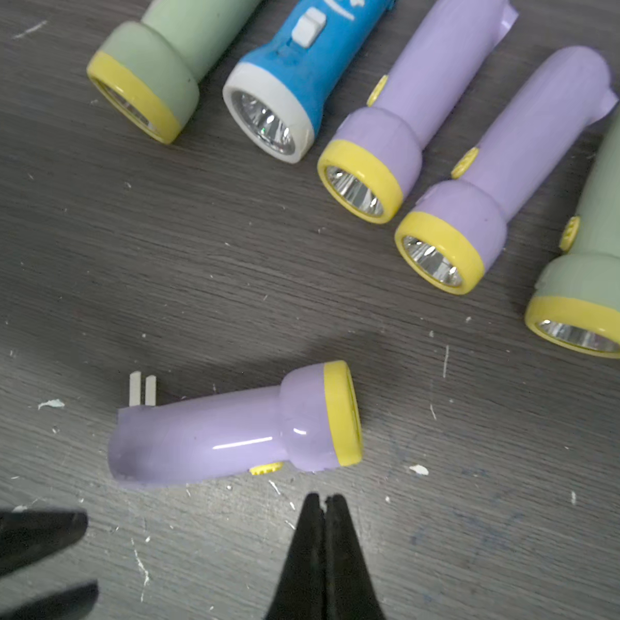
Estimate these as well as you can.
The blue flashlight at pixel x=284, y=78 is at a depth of 6 inches.
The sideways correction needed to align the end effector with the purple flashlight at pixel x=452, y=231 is 2 inches right.
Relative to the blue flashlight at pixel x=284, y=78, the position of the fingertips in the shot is lower.
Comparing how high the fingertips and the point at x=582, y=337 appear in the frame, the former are lower.
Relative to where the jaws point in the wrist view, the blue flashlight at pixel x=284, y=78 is 4 inches up.
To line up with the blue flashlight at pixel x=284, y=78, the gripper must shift left.
